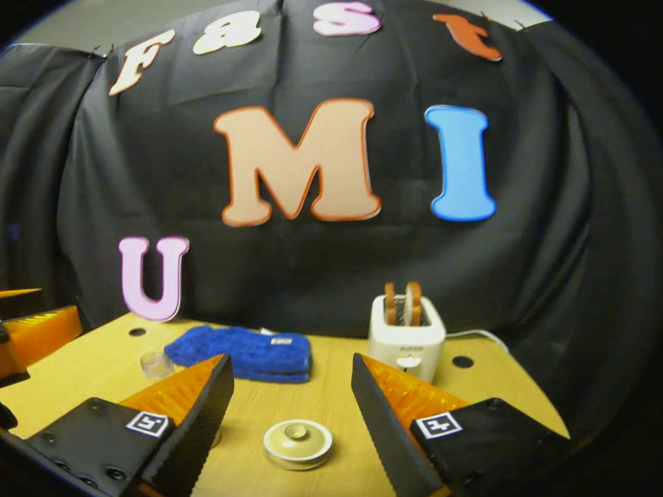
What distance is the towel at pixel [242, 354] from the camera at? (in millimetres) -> ~487 mm.
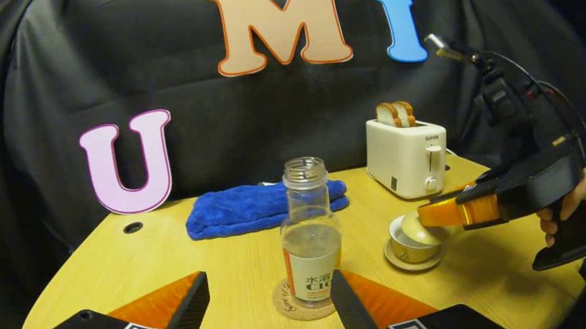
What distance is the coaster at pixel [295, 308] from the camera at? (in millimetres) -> ~228 mm.
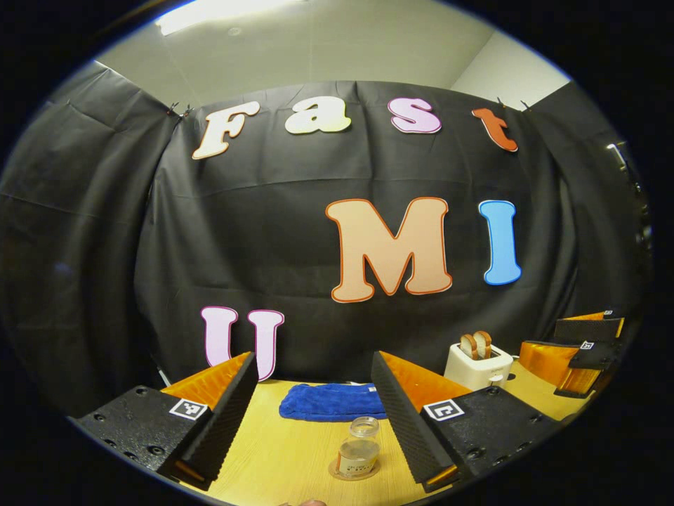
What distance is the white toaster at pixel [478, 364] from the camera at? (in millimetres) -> ~364 mm.
